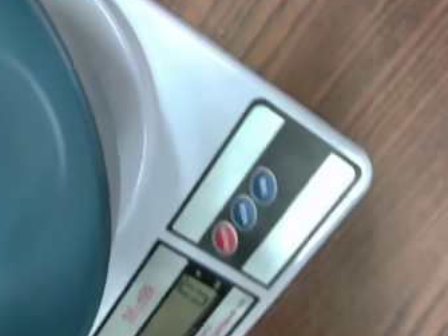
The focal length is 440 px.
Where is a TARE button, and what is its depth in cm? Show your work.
Location: (262, 182)
Opposite edges: (264, 168), (264, 204)
Size in pixels = 204 - 168 = 36 px
True size: about 1.5 cm
Depth = focal length * true size / size in pixels = 440 * 1.5 / 36 = 18.3 cm
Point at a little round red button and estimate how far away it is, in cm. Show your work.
Location: (224, 236)
Opposite edges: (224, 221), (224, 255)
Size in pixels = 255 - 221 = 34 px
True size: about 1.5 cm
Depth = focal length * true size / size in pixels = 440 * 1.5 / 34 = 19.4 cm
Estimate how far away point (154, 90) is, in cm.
17.0
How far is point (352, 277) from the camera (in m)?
0.21
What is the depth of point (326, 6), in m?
0.17
